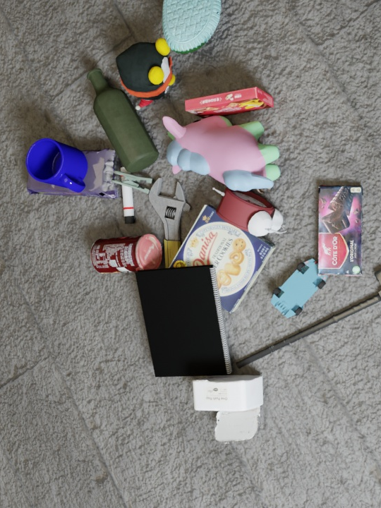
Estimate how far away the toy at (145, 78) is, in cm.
118.2
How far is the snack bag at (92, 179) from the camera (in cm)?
127.8
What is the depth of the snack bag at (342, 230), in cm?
109.4
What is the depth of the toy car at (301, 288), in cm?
112.6
